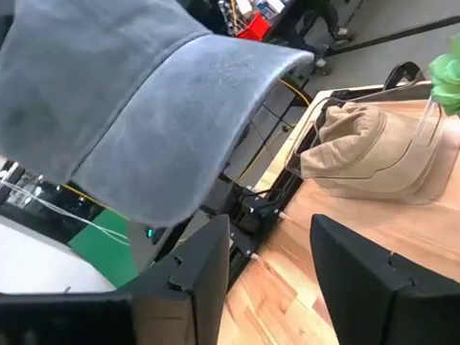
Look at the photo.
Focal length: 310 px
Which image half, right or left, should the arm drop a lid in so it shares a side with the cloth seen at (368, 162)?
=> right
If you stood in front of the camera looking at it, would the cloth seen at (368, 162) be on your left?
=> yes
